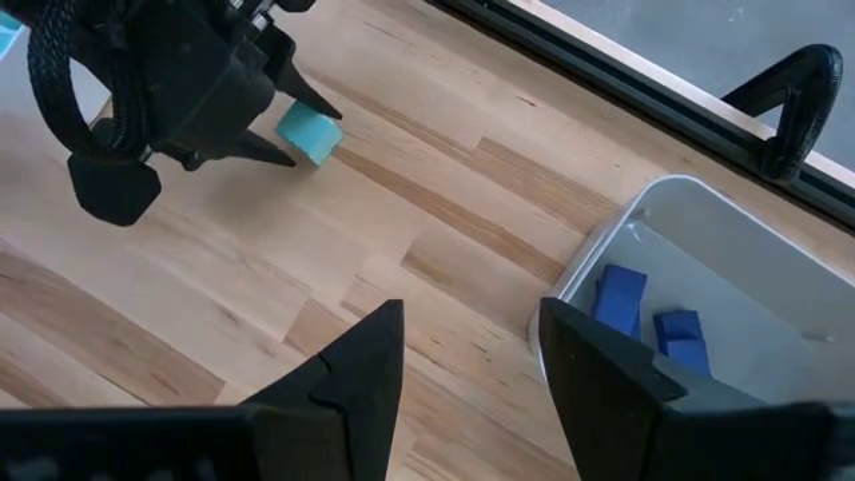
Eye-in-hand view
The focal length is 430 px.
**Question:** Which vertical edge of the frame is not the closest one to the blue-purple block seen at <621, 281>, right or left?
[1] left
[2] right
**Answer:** 1

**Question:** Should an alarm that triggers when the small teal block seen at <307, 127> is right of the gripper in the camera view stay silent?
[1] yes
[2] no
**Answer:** 1

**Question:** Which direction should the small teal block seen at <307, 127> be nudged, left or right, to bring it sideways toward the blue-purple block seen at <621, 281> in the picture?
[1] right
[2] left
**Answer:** 1

